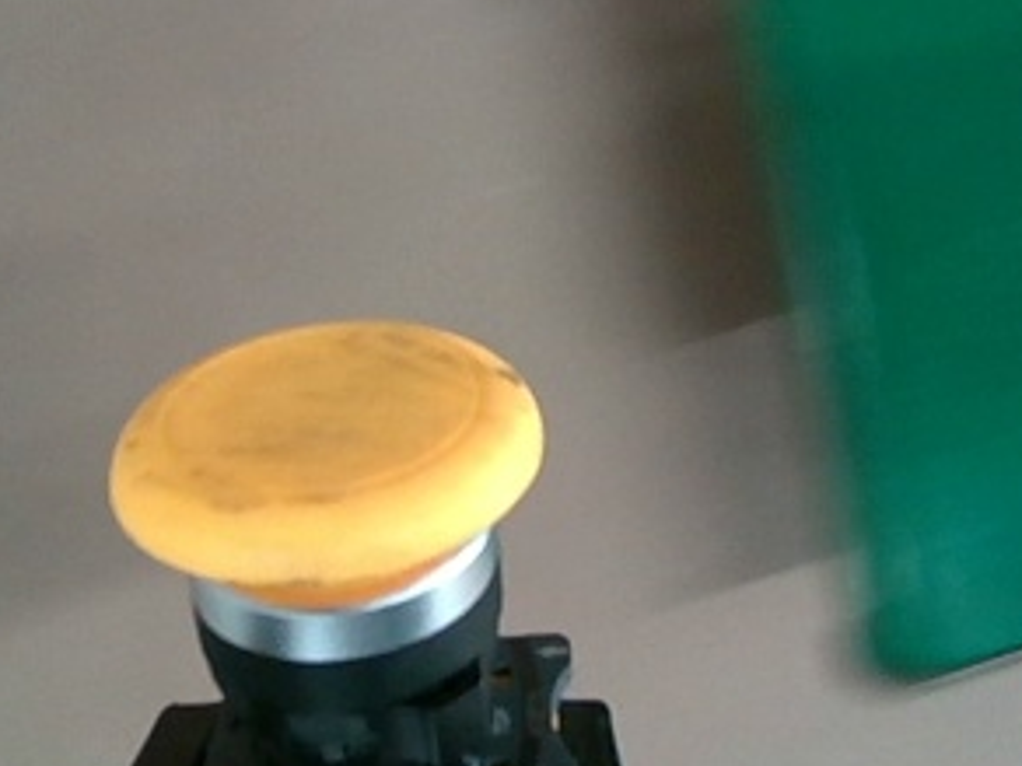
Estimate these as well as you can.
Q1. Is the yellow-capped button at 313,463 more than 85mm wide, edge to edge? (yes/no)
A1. No

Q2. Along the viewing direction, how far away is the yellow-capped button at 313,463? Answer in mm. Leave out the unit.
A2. 124

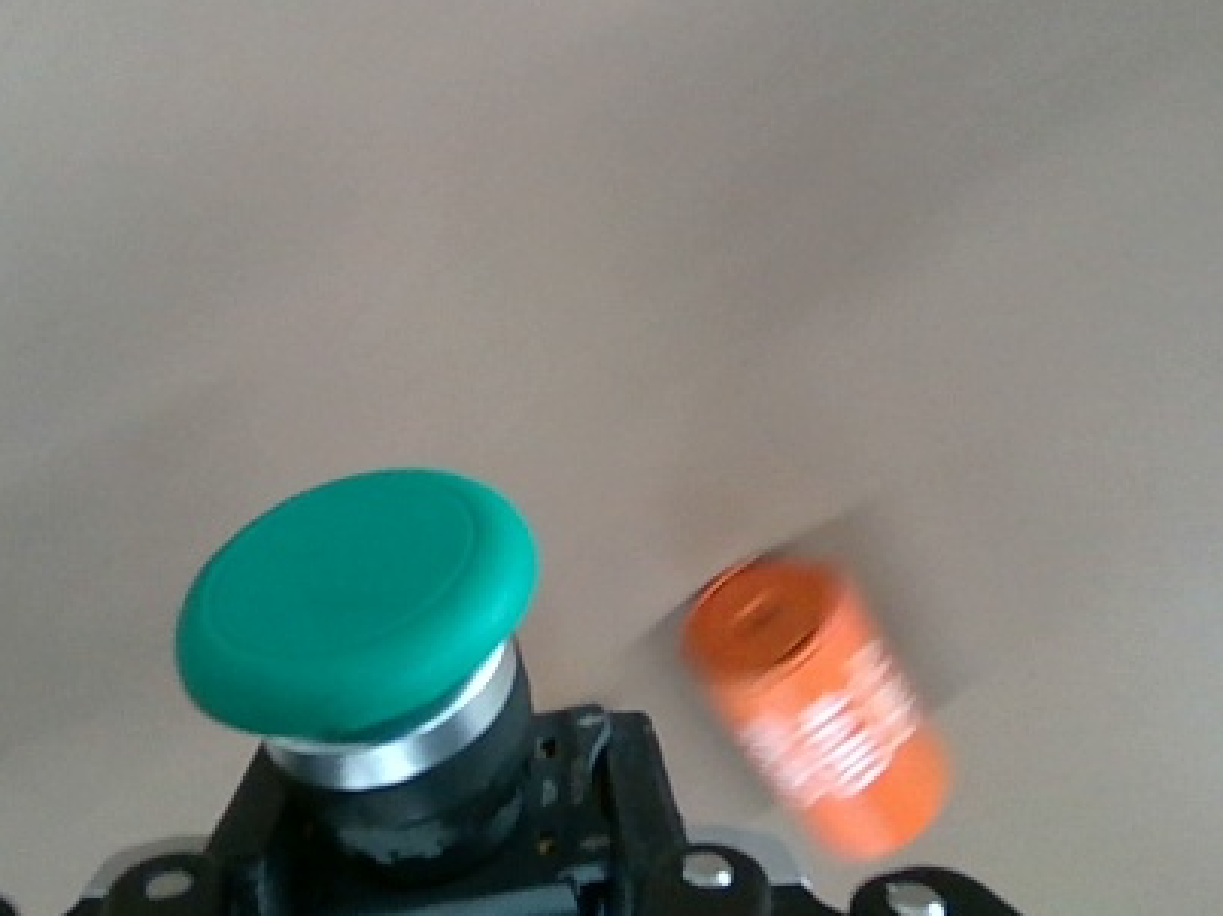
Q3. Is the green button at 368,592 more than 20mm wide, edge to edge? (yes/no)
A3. Yes

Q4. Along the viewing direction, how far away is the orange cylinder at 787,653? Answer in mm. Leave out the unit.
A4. 300

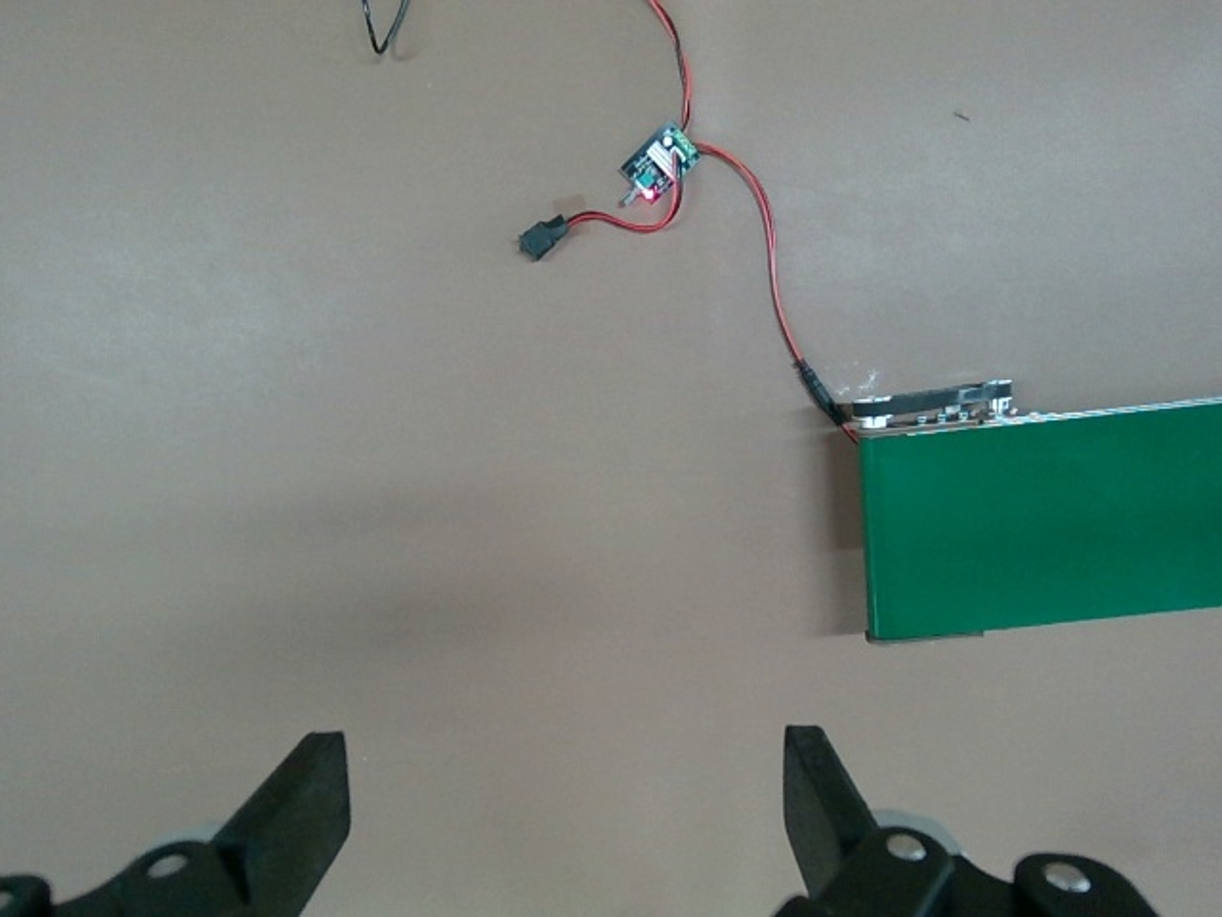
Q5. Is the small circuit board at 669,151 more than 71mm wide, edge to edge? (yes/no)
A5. No

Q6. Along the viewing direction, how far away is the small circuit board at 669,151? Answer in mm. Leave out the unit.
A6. 538

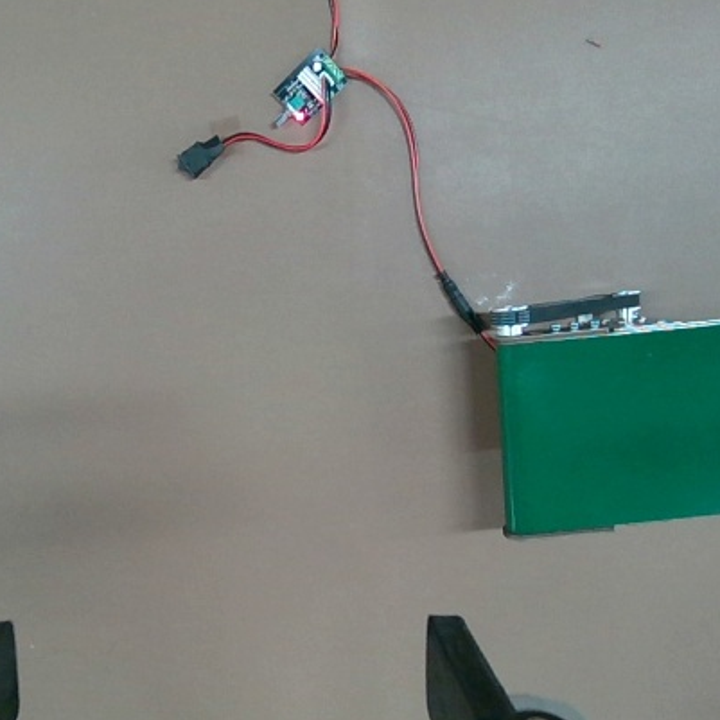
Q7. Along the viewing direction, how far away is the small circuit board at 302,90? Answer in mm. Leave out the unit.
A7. 541

